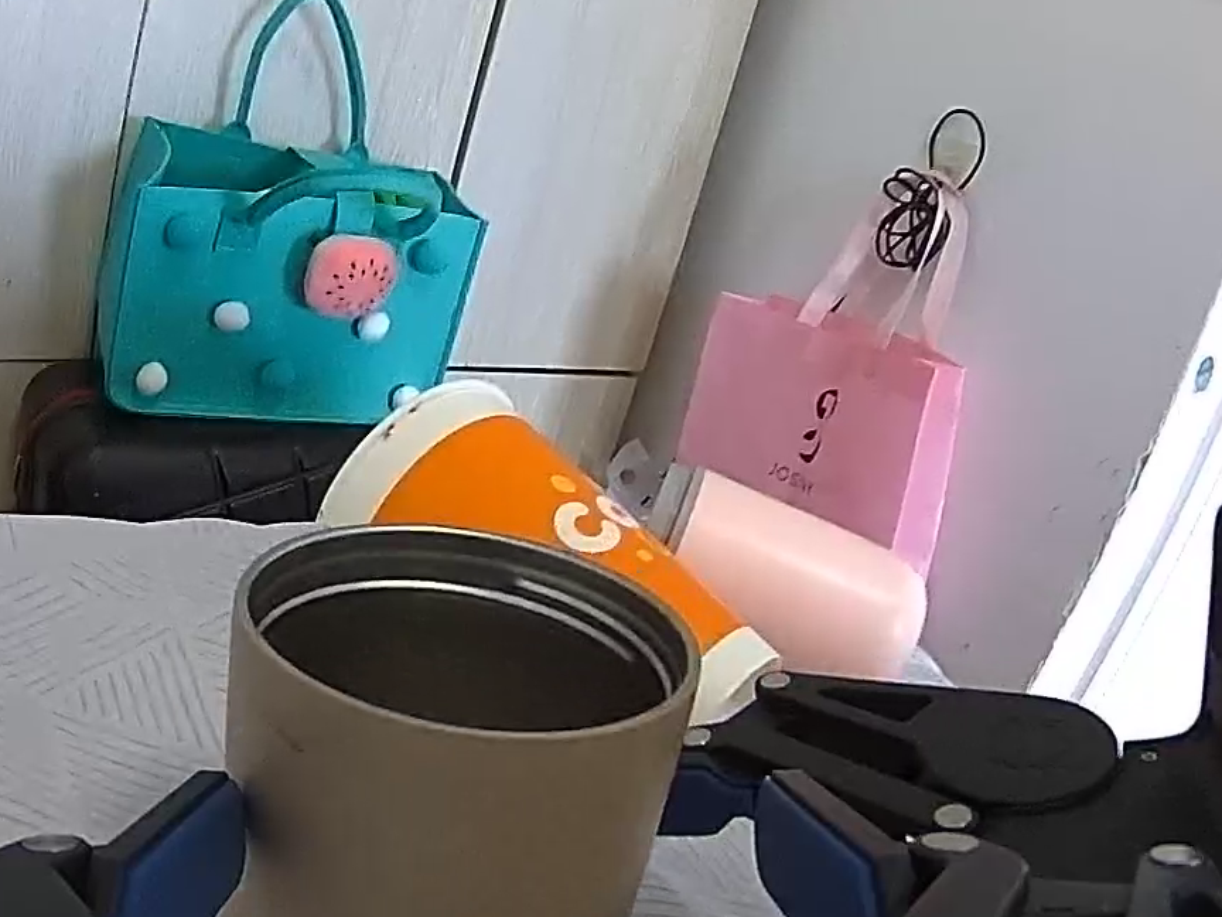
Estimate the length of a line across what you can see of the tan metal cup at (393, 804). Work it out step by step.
True size ≈ 5.8 cm
Edge pixels: (248, 802), (660, 810)
Size in the image = √((660 - 248)² + (810 - 802)²) = 412 px
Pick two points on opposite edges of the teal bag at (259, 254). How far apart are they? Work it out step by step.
True size ≈ 27.8 cm
Edge pixels: (97, 359), (395, 167)
Size in the image = √((395 - 97)² + (359 - 167)²) = 354 px
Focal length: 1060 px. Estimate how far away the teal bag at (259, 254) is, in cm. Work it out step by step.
Distance = focal length × true size / size in the image = 1060 × 27.8 / 354 = 83.2 cm
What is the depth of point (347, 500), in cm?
32.8
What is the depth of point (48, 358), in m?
0.91
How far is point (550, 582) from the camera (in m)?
0.18
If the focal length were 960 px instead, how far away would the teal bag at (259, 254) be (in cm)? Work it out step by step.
Distance = focal length × true size / size in the image = 960 × 27.8 / 354 = 75.4 cm
